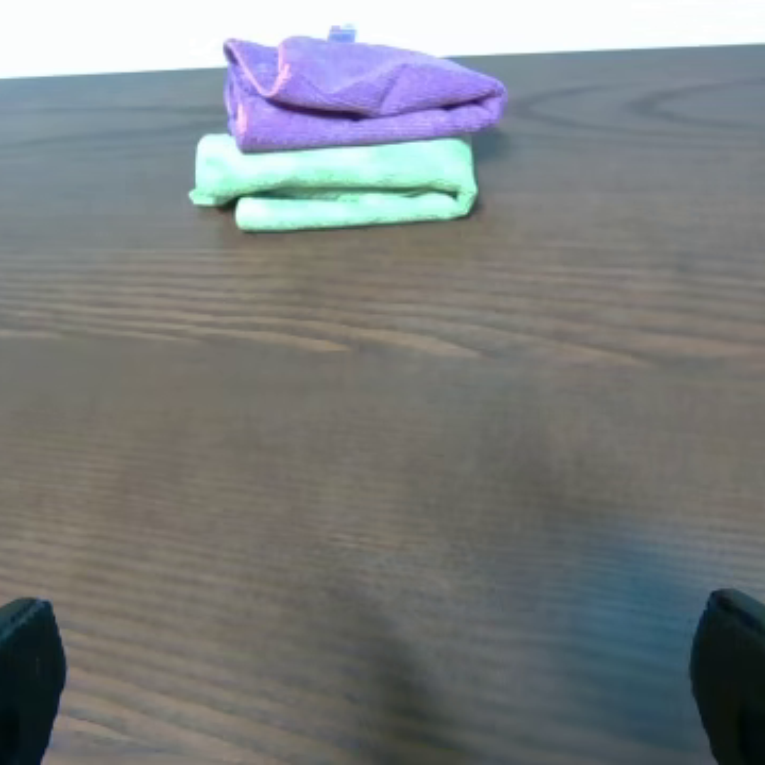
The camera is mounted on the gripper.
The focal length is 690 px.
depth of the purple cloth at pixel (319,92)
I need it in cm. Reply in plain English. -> 36.6 centimeters.
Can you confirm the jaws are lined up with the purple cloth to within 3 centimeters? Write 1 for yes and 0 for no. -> 0
